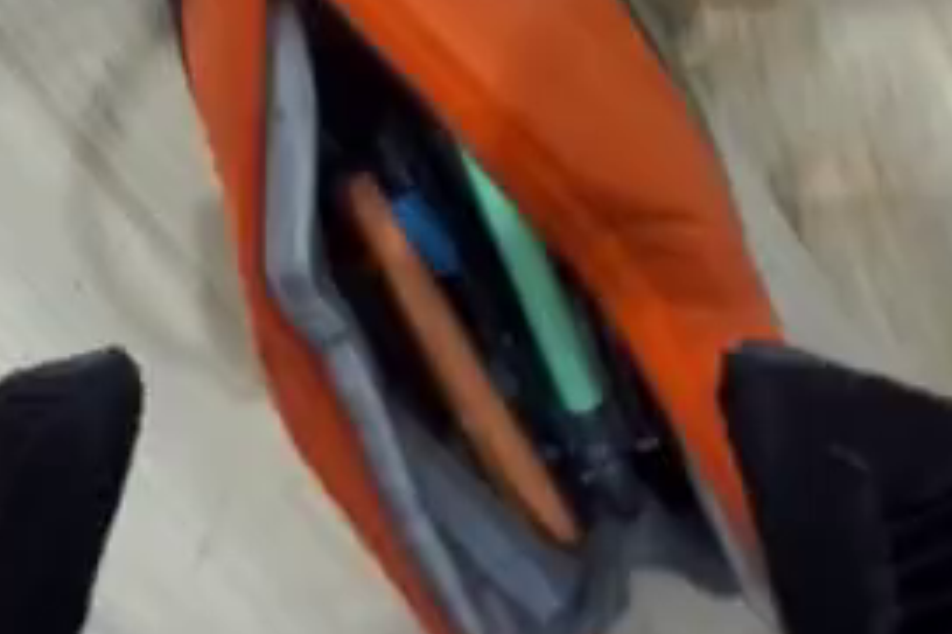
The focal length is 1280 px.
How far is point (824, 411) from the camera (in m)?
0.162
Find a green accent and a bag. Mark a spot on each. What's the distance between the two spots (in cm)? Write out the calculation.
Green accent: pixel (558, 334), depth ~ 29.3 cm
Bag: pixel (502, 292), depth ~ 29.3 cm
Offset in the image plane ~ 1.6 cm
Depth offset = 29.3 - 29.3 = 0.0 cm
Distance = sqrt(offset in the image plane**2 + depth offset**2) = sqrt(1.6**2 + 0.0**2) = 1.6 cm
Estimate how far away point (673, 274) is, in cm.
23.3
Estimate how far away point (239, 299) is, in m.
0.331
